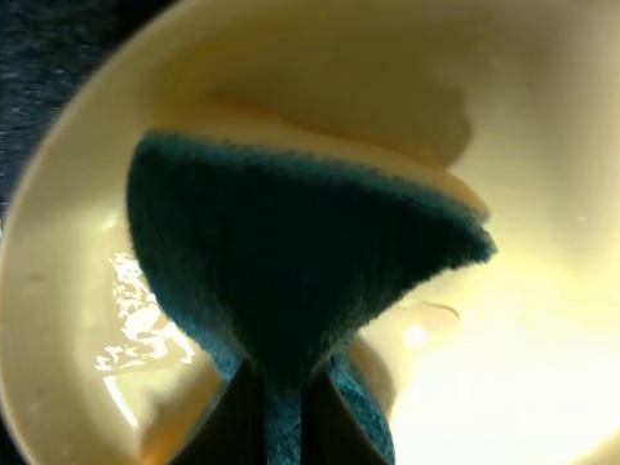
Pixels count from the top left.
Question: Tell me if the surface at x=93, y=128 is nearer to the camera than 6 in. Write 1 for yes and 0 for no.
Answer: 1

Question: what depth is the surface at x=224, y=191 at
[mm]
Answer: roughly 80 mm

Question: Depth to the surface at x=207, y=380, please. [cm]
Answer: roughly 11.3 cm

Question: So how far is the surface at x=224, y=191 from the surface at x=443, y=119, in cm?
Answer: roughly 4.9 cm

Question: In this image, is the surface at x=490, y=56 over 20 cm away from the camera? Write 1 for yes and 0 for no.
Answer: 0

